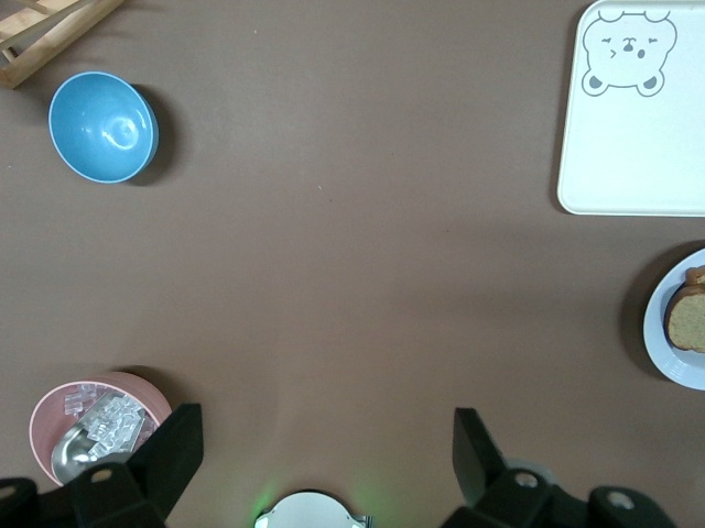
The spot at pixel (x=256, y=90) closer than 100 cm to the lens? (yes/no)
Yes.
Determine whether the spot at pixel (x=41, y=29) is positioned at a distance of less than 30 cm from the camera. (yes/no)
No.
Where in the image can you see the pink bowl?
(x=98, y=424)
